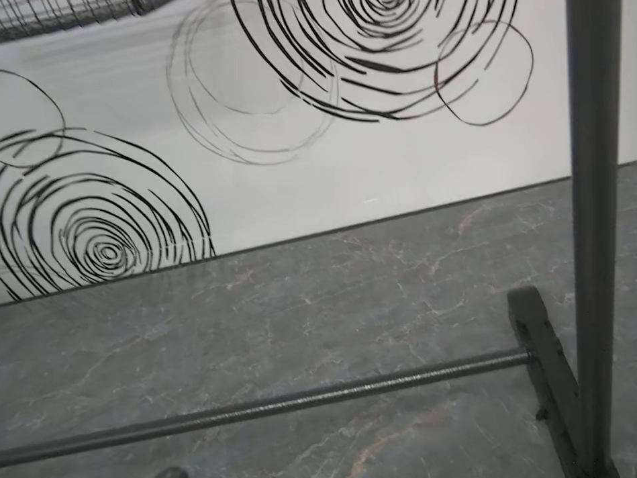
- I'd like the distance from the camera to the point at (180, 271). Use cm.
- 63.4 centimeters
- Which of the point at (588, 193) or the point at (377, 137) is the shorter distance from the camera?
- the point at (588, 193)
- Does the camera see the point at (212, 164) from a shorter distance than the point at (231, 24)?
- no
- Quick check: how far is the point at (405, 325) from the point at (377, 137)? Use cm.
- 25.4 centimeters
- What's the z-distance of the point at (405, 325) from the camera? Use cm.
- 41.6 centimeters
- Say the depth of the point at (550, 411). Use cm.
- 28.4 centimeters
